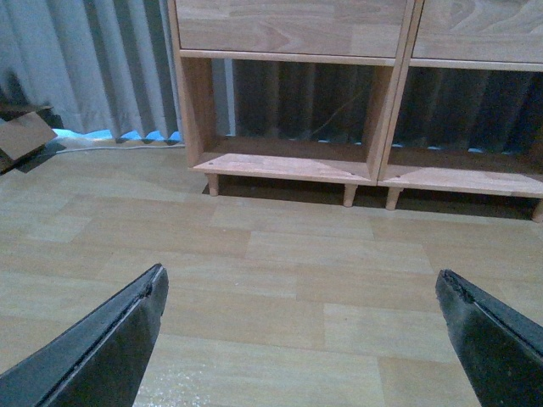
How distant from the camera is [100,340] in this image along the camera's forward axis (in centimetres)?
7.0

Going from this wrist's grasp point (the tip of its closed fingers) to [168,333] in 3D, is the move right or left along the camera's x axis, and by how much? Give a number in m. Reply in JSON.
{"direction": "left", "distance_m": 0.223}

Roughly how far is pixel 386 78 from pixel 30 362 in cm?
101.4

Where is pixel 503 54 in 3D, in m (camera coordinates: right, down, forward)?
(0.559, -0.369, 0.807)

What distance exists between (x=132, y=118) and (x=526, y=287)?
4.880ft

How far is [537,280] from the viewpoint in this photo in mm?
861

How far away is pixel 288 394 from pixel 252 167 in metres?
0.715

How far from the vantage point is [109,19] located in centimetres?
120.6

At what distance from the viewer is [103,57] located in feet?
4.253

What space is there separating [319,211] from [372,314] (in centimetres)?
42.2

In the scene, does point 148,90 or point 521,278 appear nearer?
point 521,278

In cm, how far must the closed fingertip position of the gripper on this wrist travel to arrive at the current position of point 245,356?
62.7

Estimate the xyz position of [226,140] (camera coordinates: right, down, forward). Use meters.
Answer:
(-0.176, -0.265, 1.324)

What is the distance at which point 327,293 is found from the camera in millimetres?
808

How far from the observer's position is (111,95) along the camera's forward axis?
4.516ft

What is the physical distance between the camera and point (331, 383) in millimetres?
621

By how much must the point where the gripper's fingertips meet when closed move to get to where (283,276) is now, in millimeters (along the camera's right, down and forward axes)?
(23, 151, 750)

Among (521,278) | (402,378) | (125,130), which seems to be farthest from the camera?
(125,130)

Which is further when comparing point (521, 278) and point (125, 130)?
point (125, 130)

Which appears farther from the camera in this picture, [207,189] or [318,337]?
[207,189]

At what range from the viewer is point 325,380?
0.626 metres

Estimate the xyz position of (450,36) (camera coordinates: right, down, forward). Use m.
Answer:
(0.430, -0.412, 0.803)

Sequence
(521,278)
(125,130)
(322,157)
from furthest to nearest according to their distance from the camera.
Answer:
(125,130) > (322,157) > (521,278)

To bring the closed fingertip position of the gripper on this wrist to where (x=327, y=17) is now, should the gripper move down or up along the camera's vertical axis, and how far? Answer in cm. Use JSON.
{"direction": "up", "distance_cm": 47.5}

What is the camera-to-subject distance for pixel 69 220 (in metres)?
1.032

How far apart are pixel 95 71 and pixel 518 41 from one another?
4.511 feet

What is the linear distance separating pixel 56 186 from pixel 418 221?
125.9cm
